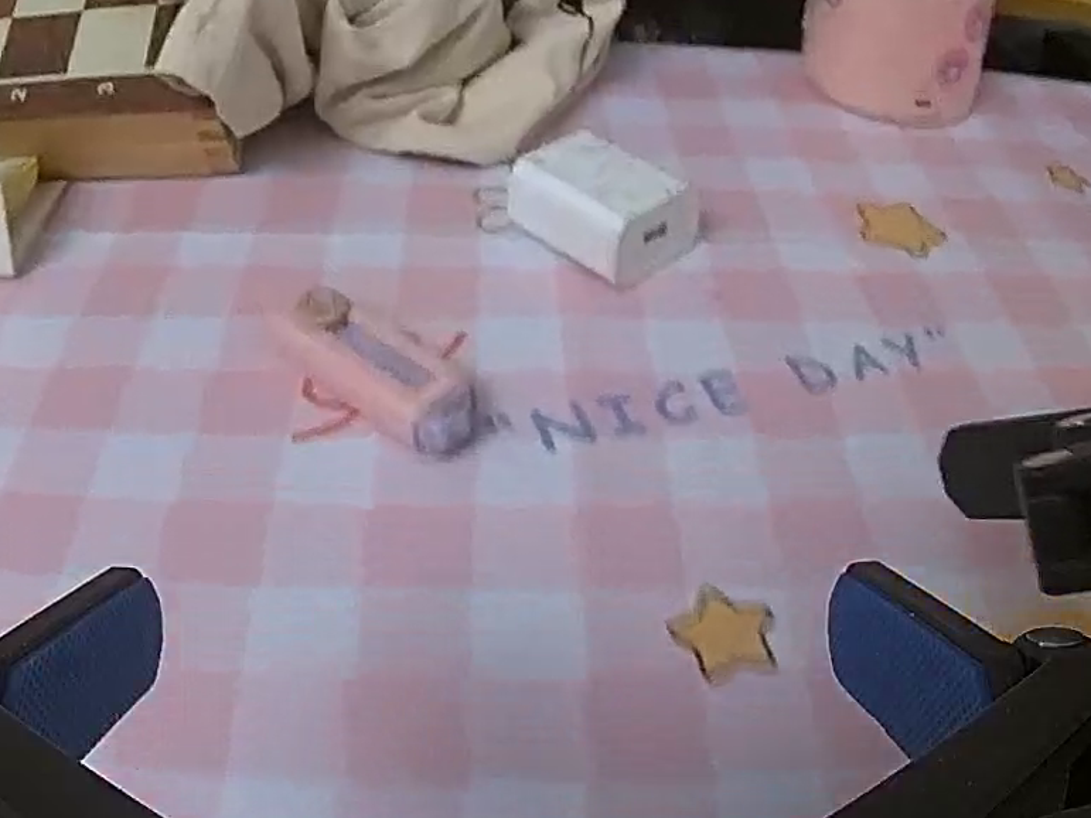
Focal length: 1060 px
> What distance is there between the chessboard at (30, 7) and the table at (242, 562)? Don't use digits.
Twenty-six centimetres.
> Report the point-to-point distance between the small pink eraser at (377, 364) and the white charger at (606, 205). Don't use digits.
Ten centimetres.
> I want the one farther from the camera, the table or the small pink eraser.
The small pink eraser.
